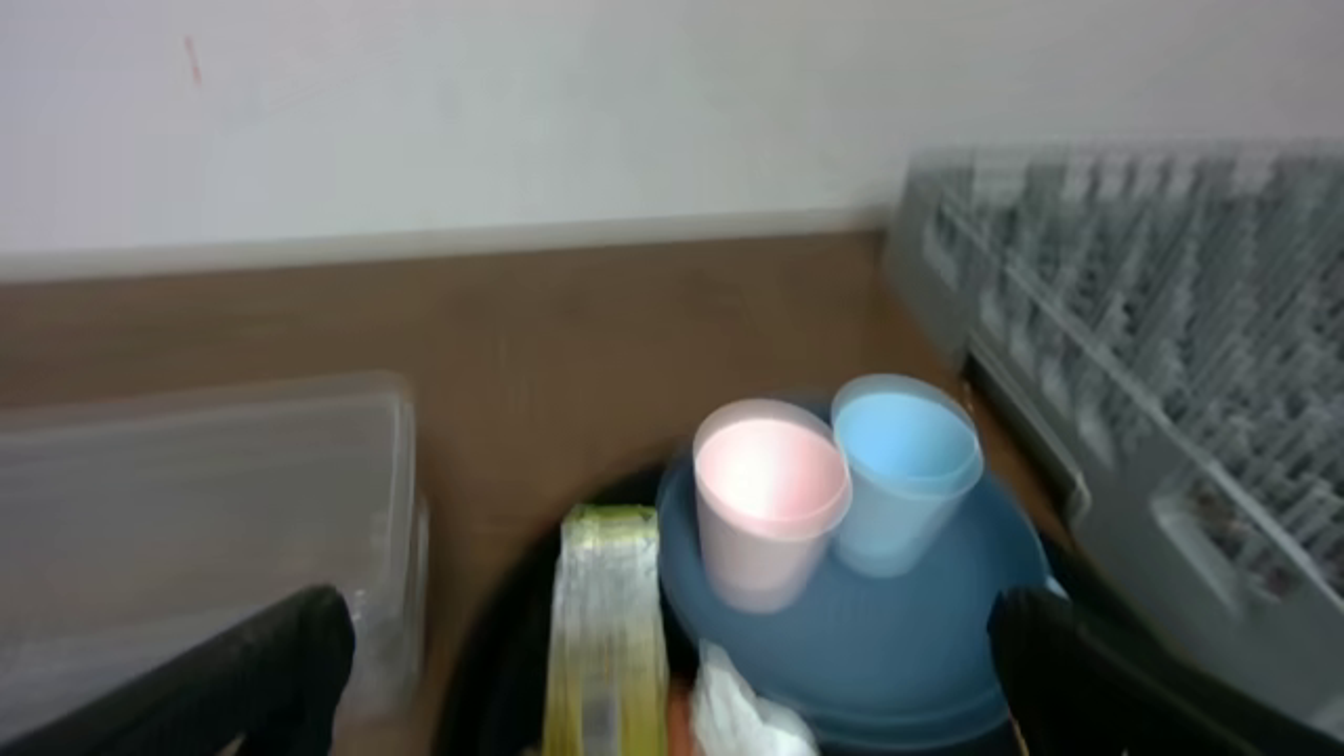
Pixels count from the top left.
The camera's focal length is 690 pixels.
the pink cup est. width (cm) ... 7.3
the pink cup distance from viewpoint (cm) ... 37.3
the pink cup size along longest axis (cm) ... 11.1
